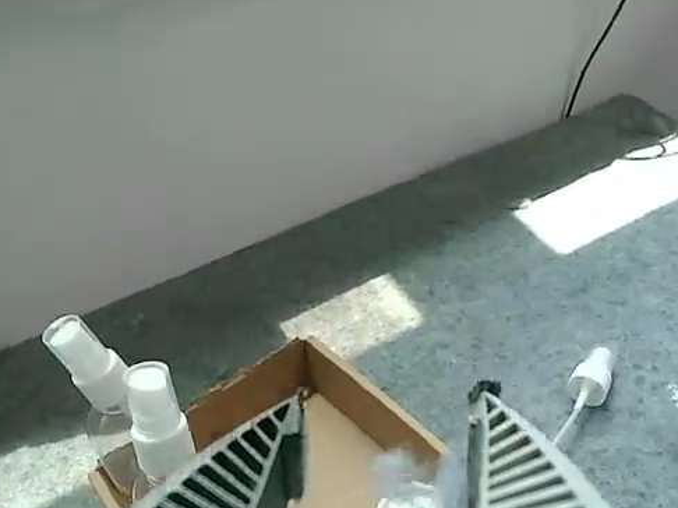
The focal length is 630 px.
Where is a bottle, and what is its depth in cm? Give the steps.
Pixel: (159, 431)
Edges: (130, 431), (188, 427)
Size in pixels = sqrt((188 - 130)^2 + (431 - 427)^2) = 58 px
Actual size: about 2.3 cm
Distance from the camera = focal length * actual size / size in pixels = 630 * 2.3 / 58 = 25.0 cm
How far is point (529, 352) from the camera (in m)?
0.43
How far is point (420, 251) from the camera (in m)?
0.52
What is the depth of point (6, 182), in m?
0.41
